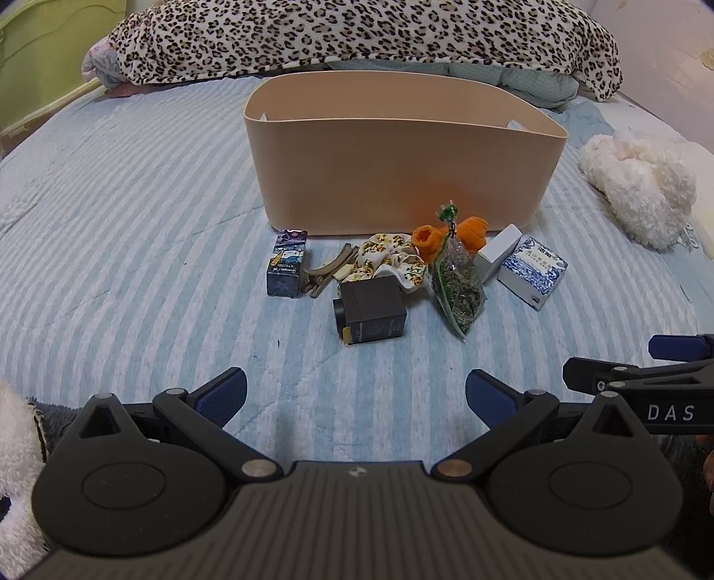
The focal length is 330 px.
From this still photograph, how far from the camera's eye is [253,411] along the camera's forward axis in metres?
0.188

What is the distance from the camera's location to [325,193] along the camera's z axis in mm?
250

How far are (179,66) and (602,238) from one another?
3.119ft

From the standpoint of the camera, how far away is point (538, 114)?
0.281m

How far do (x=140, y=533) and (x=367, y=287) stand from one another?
19.2 centimetres

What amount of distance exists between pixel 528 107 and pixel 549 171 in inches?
4.22

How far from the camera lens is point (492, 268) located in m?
0.249

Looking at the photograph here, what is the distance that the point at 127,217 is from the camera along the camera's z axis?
0.298m

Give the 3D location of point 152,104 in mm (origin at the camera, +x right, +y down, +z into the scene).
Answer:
(-474, -429, 571)

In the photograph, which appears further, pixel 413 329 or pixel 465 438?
pixel 413 329

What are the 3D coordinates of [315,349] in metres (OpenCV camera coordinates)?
(-0.028, 0.039, 0.217)

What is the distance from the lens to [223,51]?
59.9 cm

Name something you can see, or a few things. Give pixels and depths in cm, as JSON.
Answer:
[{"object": "beige bin", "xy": [401, 178], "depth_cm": 24.3}, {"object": "small dark printed box", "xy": [288, 263], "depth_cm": 23.3}, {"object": "brown hair clip", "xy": [328, 267], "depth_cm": 25.3}, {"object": "bed", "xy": [133, 222], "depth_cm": 29.2}, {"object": "dark cube box", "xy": [372, 307], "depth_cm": 20.9}, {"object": "floral scrunchie", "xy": [393, 258], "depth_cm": 24.7}]

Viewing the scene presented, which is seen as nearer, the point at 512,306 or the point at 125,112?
the point at 512,306

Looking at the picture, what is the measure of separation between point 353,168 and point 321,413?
17.0cm

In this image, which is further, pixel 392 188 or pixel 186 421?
pixel 392 188

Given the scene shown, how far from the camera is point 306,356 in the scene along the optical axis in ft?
0.700

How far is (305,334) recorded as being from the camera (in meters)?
0.223
